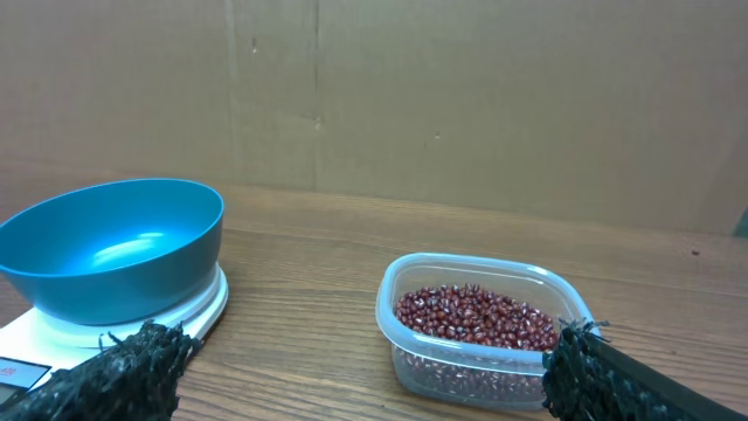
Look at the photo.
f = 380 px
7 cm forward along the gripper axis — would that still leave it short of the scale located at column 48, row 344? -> Yes
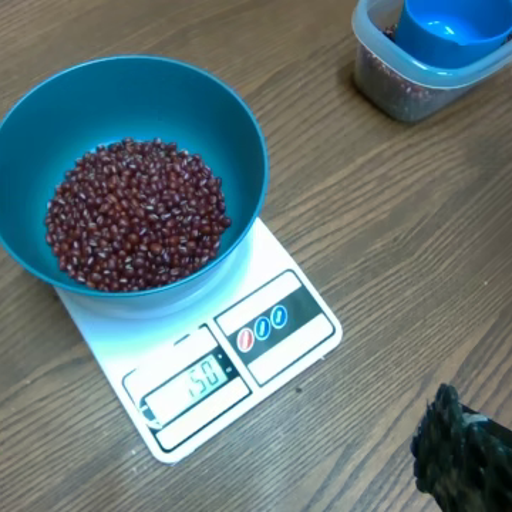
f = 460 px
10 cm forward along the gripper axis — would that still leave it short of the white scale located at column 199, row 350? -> Yes
